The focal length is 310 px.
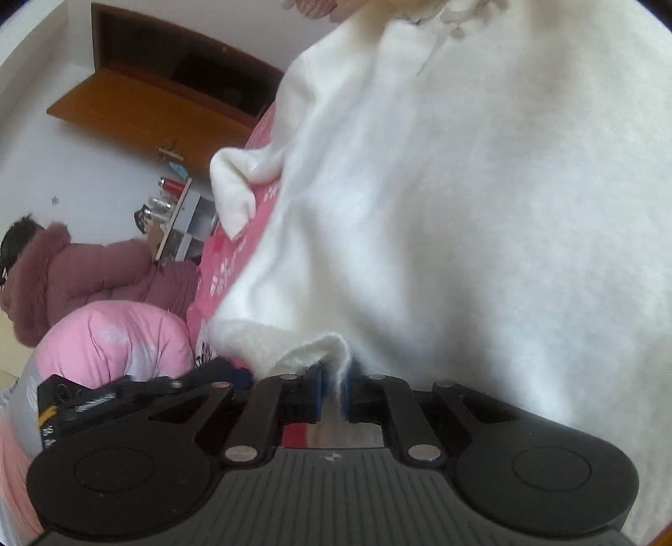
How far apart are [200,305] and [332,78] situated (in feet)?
1.569

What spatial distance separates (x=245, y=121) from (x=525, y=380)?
107.93 inches

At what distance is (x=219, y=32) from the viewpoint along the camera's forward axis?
132.9cm

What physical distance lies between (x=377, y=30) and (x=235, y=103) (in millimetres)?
2747

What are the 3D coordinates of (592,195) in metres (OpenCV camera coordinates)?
(0.091, -0.033, 0.078)

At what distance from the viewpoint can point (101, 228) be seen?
5.554ft

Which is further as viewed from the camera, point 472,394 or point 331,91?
point 331,91

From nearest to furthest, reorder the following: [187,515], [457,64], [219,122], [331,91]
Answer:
[187,515] < [457,64] < [331,91] < [219,122]

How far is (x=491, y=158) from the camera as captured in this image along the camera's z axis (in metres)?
0.121

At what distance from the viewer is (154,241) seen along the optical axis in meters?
1.700

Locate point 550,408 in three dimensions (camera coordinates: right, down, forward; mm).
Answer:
(68, 38, 76)

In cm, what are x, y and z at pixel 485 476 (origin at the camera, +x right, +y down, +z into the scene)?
(2.9, 3.6, 4.6)

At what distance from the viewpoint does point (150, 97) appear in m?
1.704

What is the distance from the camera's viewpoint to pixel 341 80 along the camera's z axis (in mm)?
291

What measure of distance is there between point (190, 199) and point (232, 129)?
76.9cm

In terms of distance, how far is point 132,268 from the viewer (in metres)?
0.718

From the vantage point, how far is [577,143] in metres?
0.084

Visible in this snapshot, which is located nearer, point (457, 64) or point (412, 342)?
point (412, 342)

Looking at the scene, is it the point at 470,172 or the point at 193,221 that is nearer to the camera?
the point at 470,172

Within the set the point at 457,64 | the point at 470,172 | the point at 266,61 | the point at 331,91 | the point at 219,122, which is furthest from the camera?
the point at 219,122

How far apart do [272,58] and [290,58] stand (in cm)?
12.1

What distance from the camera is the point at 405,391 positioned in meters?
0.088

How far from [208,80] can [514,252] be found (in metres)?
2.977
